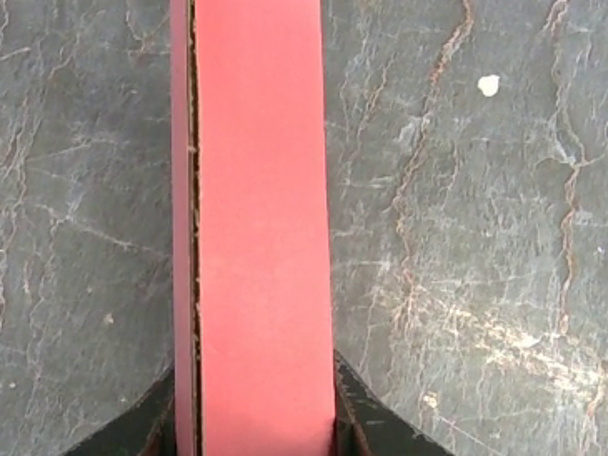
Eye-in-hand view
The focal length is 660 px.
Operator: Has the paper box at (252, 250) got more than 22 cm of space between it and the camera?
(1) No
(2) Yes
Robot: 1
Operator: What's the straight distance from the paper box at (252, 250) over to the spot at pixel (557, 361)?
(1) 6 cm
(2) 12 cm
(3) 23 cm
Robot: 2
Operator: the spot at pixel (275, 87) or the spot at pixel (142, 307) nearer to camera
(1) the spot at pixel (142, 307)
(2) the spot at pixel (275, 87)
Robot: 2
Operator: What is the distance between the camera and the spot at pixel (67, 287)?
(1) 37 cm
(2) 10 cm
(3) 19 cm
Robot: 3
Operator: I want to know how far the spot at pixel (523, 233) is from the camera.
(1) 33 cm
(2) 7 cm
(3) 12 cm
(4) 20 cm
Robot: 4
